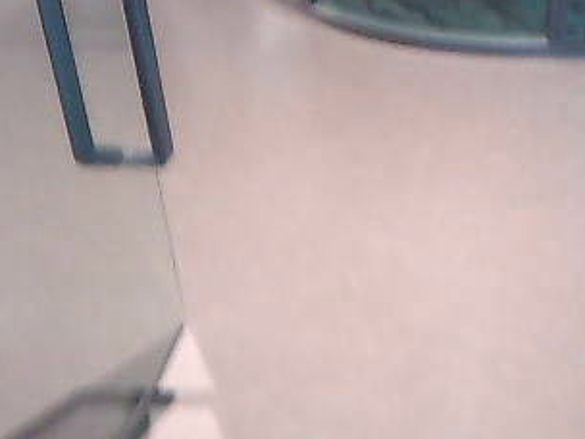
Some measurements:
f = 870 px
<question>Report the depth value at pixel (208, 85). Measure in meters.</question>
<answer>Somewhere near 2.550 m.</answer>
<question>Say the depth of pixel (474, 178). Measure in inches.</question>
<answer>I'd say 77.4 in.</answer>
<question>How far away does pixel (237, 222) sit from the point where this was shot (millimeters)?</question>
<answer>Maybe 1882 mm.</answer>
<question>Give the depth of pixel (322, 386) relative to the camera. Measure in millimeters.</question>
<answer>1396 mm, roughly.</answer>
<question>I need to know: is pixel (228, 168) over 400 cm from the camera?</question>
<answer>No</answer>
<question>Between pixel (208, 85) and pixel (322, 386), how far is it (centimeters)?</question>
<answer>That's roughly 135.0 cm.</answer>
